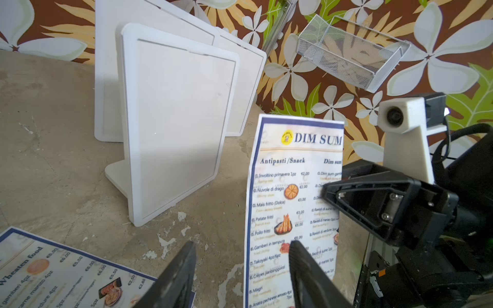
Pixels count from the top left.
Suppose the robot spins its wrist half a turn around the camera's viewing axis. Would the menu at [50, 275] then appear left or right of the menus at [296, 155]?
right

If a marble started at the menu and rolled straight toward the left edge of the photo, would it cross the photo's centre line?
no

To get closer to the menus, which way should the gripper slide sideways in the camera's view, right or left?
right

